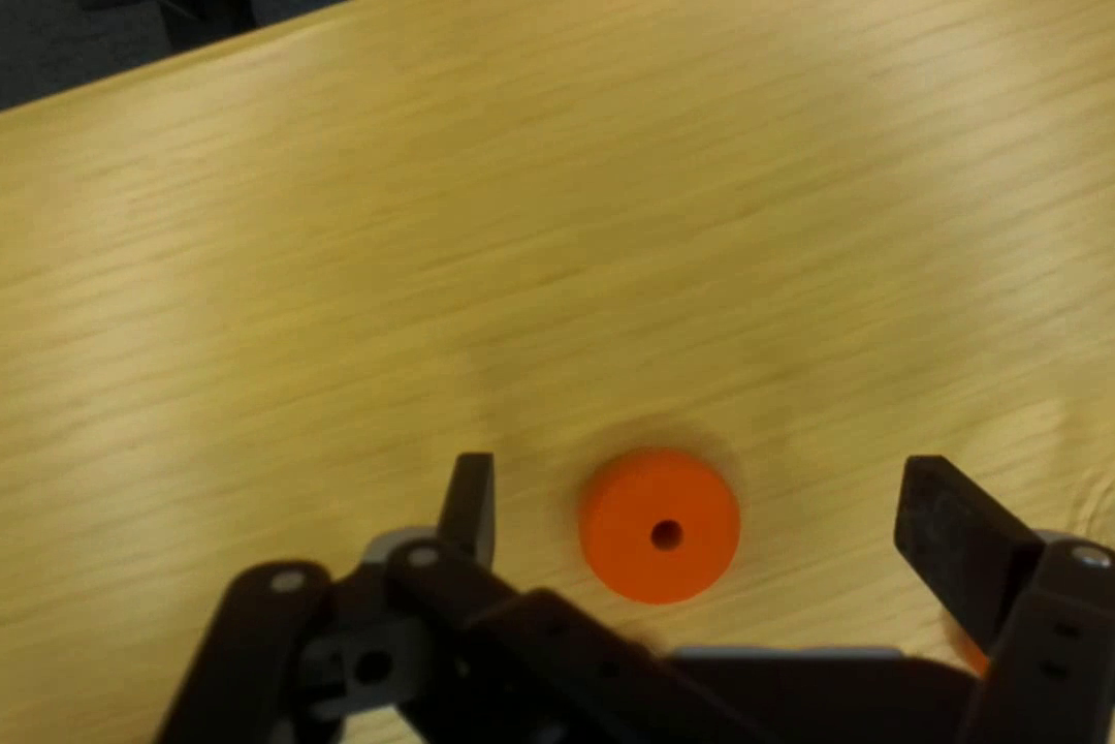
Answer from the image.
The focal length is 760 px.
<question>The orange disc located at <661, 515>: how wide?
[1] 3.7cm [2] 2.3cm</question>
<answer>1</answer>
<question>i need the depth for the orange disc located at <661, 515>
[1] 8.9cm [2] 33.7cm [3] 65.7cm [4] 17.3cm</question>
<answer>4</answer>
